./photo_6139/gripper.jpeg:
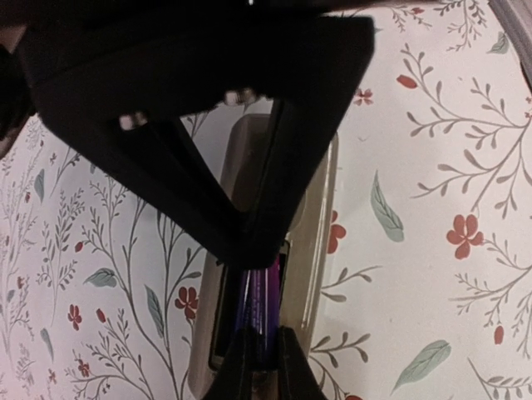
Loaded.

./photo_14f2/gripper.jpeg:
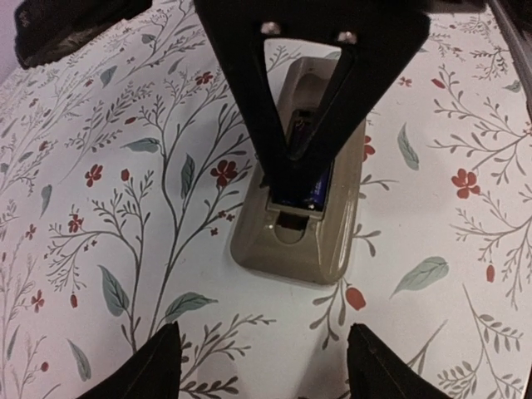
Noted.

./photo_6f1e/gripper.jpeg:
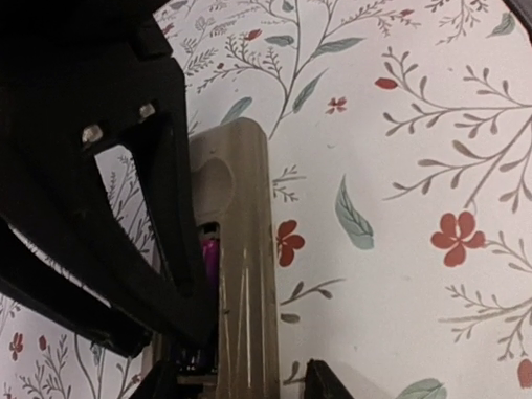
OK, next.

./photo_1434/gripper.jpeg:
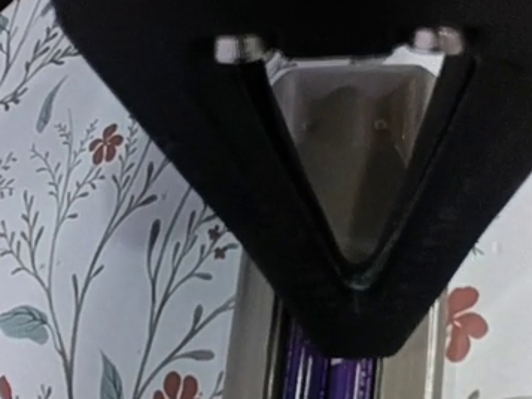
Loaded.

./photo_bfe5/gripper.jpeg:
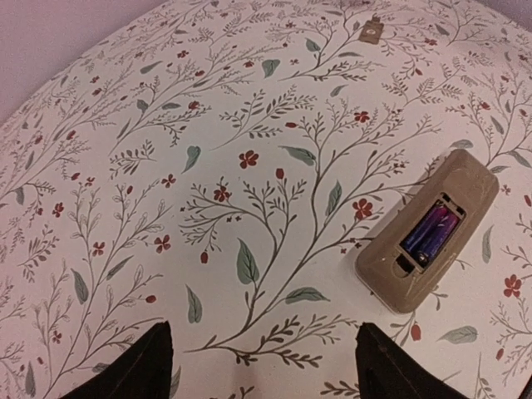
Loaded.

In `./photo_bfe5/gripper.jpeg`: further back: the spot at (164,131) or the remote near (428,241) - the spot at (164,131)
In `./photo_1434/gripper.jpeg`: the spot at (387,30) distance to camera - 4.8 cm
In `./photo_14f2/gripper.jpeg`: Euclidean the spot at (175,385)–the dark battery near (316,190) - 9.2 cm
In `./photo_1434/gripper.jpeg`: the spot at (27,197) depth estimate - 17.2 cm
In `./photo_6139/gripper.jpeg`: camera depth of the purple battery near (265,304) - 9.1 cm
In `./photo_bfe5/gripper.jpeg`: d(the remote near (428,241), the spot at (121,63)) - 42.1 cm
